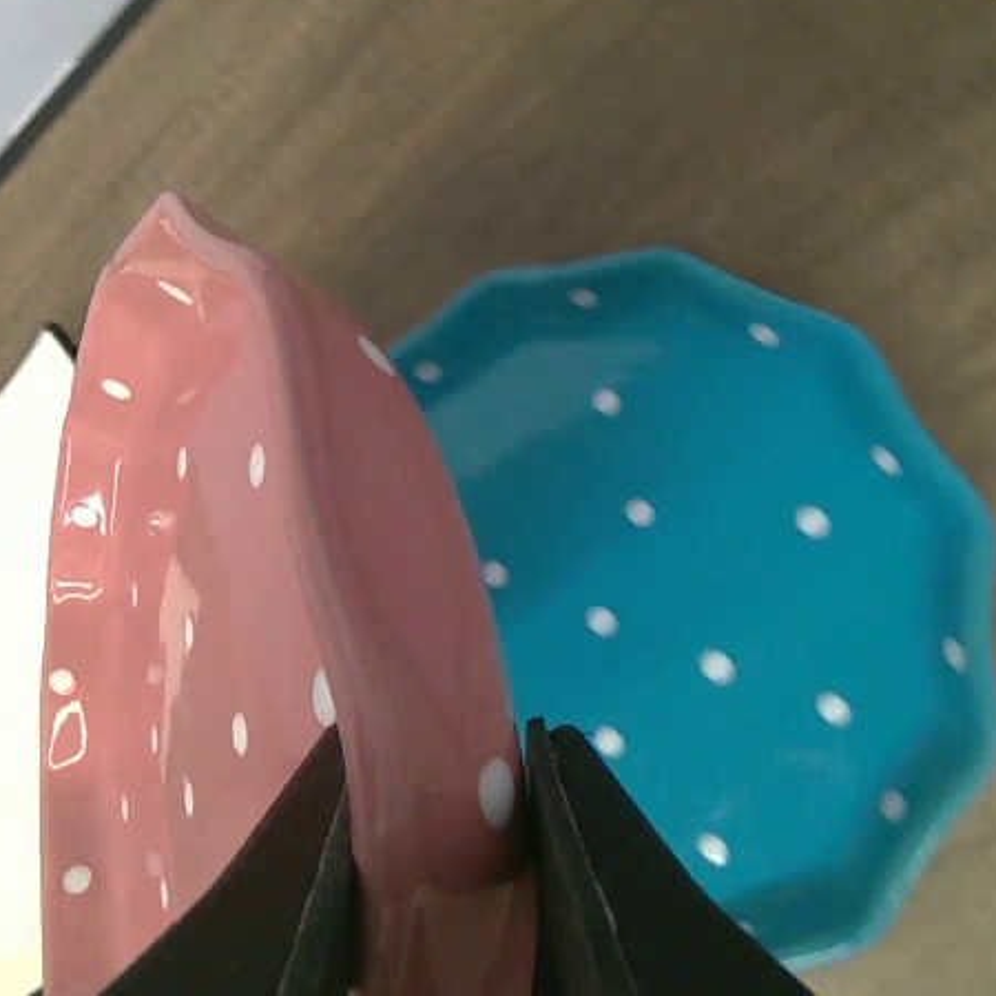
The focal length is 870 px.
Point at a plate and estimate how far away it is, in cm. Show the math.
Pixel: (740, 554)
Edges: (511, 271), (927, 858)
Size in pixels = √((927 − 511)² + (858 − 271)²) = 719 px
Actual size ≈ 17.9 cm
Depth = focal length × actual size / size in pixels = 870 × 17.9 / 719 = 21.7 cm
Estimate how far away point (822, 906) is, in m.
0.206
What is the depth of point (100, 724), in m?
0.212
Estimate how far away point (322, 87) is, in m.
0.320
